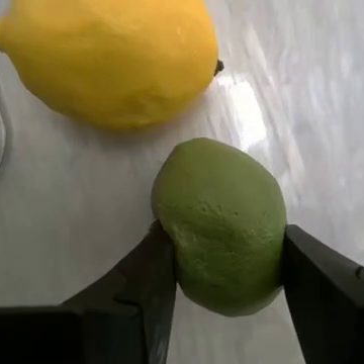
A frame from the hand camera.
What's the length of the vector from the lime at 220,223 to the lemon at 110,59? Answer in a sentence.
Taking depth into account, the lime at 220,223 and the lemon at 110,59 are 54 mm apart.
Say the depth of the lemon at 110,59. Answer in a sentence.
The lemon at 110,59 has a depth from the camera of 90 mm.
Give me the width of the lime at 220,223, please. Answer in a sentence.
A grasp on the lime at 220,223 requires a jaw opening of about 35 mm.
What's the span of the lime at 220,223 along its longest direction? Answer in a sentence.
The overall length of the lime at 220,223 works out to 56 mm.
